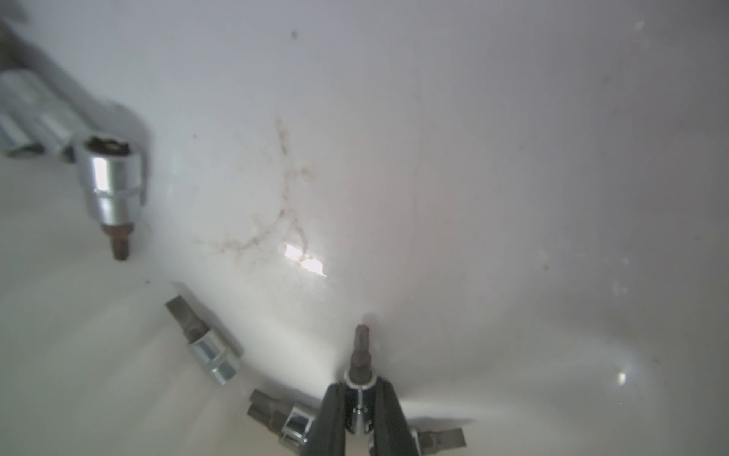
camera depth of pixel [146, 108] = 2.4 in
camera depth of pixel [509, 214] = 2.4 in
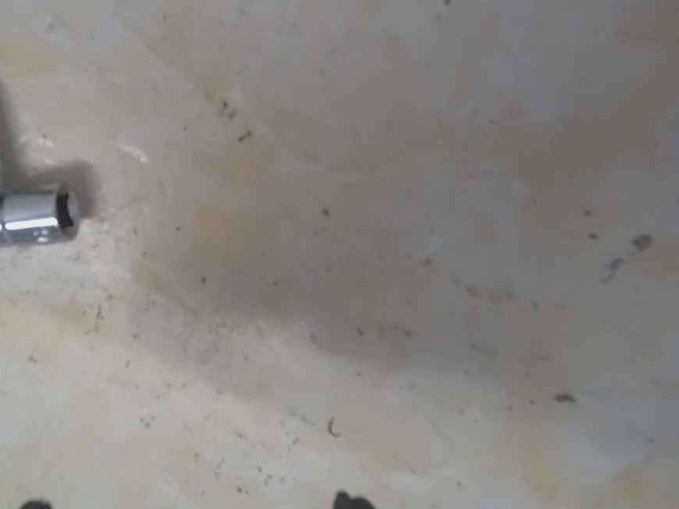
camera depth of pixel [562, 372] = 5.4 in
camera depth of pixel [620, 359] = 5.4 in
